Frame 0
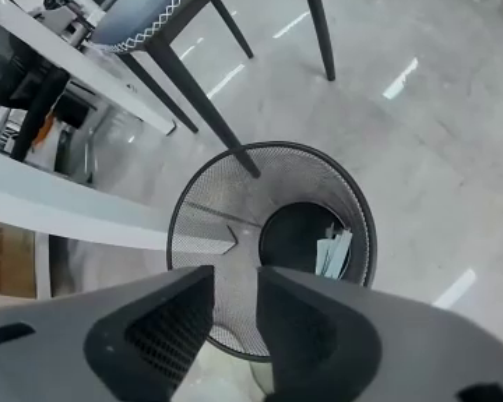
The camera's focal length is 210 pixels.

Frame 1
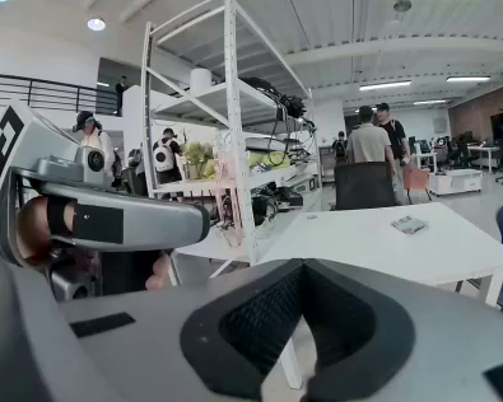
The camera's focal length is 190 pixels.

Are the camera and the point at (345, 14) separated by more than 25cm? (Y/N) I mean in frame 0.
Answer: Y
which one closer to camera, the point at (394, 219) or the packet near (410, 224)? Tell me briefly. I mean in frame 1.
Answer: Closer: the packet near (410, 224)
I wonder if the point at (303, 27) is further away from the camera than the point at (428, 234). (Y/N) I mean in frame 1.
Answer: Y
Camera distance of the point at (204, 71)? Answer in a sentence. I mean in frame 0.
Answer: Its depth is about 74.6cm.
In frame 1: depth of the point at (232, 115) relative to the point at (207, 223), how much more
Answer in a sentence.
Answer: It's 59.3cm deeper.
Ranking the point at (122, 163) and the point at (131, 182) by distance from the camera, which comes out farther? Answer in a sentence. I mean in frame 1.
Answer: The point at (122, 163) is the farther one.
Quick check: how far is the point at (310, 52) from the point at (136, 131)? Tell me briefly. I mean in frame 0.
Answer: Close to 83.5cm.
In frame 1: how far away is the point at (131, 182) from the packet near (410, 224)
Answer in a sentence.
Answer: They're about 580.8cm apart.
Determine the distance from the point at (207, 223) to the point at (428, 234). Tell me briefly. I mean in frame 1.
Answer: Around 78.0cm.
